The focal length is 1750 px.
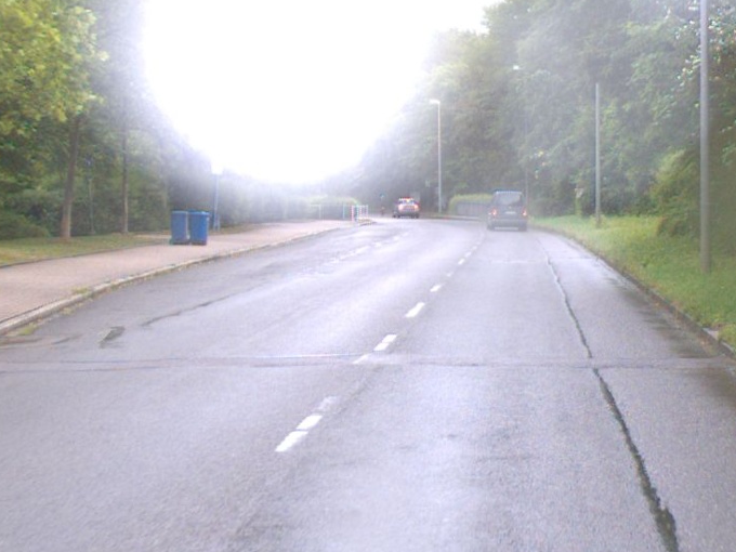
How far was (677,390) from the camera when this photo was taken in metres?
14.0

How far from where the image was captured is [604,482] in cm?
939

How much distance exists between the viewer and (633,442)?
1091 cm

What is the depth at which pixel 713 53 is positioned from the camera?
28.6 meters

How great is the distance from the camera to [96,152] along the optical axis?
6035 centimetres

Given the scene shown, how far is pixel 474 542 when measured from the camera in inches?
304

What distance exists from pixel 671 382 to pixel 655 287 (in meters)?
14.0

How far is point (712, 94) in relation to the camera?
2869cm

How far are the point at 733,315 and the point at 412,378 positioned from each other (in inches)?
258

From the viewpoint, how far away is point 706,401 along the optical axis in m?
13.0

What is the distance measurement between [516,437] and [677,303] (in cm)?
1291

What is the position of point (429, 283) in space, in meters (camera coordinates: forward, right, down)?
(30.40, 1.07, 0.12)

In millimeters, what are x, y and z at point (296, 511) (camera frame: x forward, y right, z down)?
(8568, -338, 1075)

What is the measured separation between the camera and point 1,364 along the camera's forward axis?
17.3 metres

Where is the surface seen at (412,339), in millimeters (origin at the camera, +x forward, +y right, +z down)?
(18911, 488, 644)
